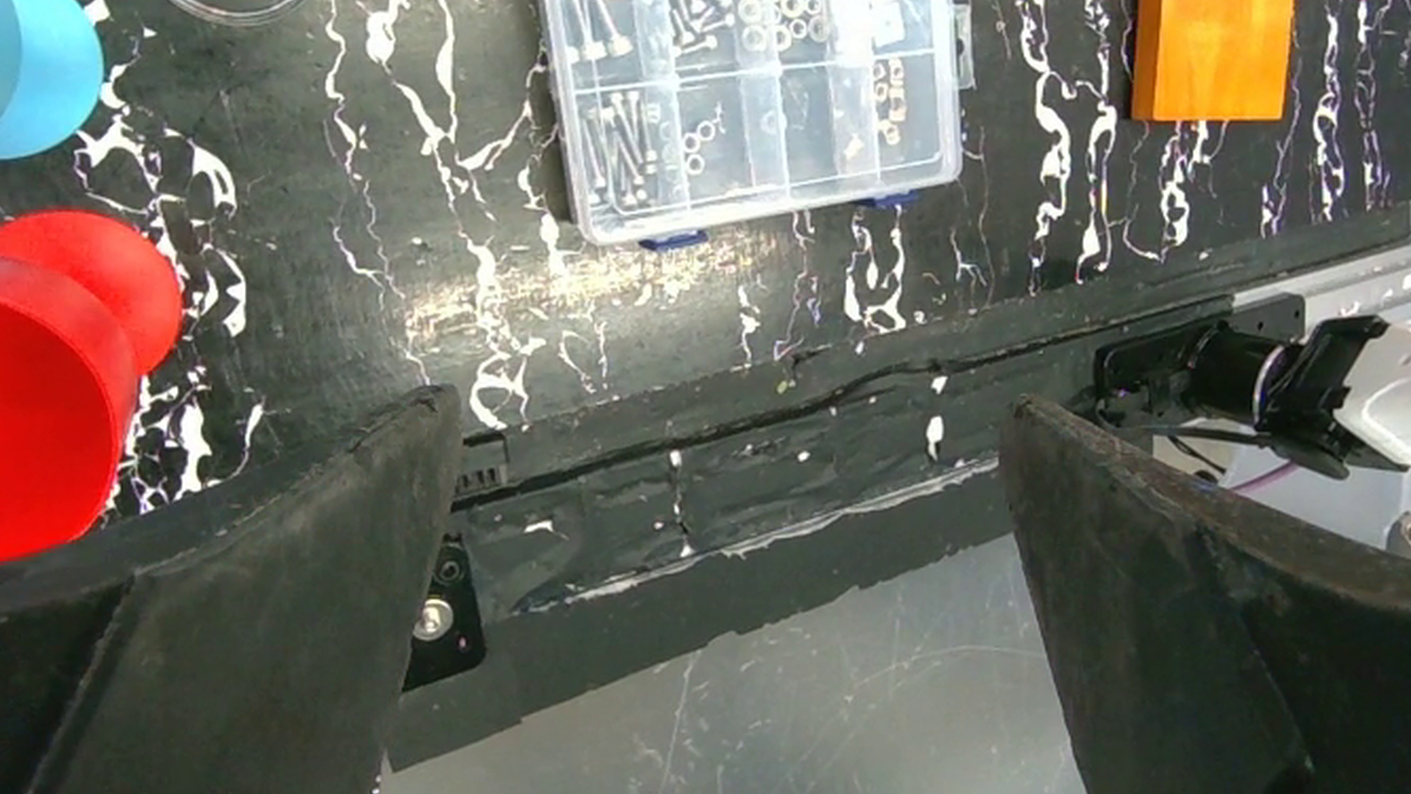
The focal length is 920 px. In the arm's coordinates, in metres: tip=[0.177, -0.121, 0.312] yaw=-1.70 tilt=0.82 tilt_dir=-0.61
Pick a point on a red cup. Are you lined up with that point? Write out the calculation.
Red cup: pixel (43, 390)
Where the gripper would land if lowered vertically: (444, 235)
Gap right in the picture ≈ -0.128 m
Gap up in the picture ≈ -0.025 m
Picture right, in the arm's axes = (cos(yaw), sin(yaw)) = (cos(-1.70), sin(-1.70)) = (-0.129, -0.992)
Picture up, in the arm's axes = (-sin(yaw), cos(yaw)) = (0.992, -0.129)
Move = gap right × picture right + gap up × picture up = -0.128 × (-0.129, -0.992) + (-0.025) × (0.992, -0.129) = (-0.008, 0.130) m
Target = tip + move = (0.177, -0.121) + (-0.008, 0.130) = (0.169, 0.009) m
Length of the move = √((-0.008)² + 0.130²) = 0.130 m
Lined up (within 0.02 m)? 0.130 ≥ 0.02, so no
